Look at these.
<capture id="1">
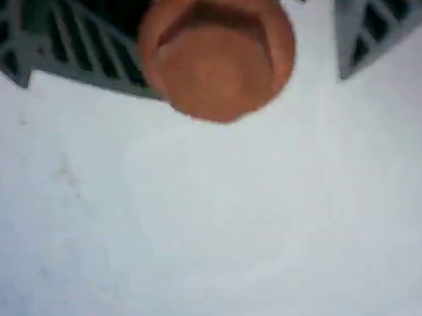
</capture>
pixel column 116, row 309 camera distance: 20.4 cm
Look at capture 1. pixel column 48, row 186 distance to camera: 20.2 cm
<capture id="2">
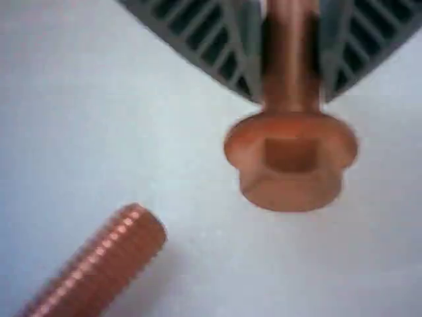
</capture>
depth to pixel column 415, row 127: 12.7 cm
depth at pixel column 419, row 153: 13.5 cm
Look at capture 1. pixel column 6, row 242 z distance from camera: 19.0 cm
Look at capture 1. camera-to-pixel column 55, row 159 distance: 20.6 cm
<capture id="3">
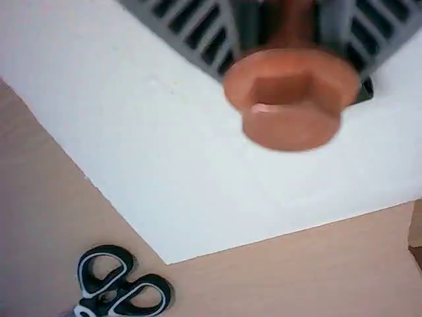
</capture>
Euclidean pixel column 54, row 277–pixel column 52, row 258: 1.5 cm
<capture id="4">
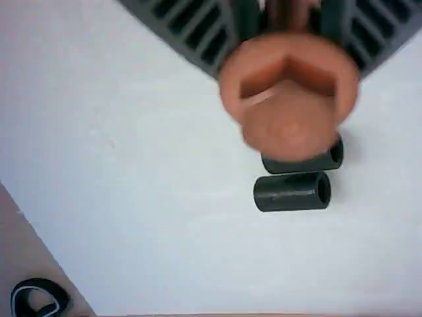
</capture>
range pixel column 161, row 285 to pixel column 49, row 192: 10.2 cm
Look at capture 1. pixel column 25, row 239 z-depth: 19.4 cm
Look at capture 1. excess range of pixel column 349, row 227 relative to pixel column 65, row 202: 6.5 cm
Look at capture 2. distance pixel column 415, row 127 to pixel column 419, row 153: 1.6 cm
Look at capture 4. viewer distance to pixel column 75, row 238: 20.9 cm
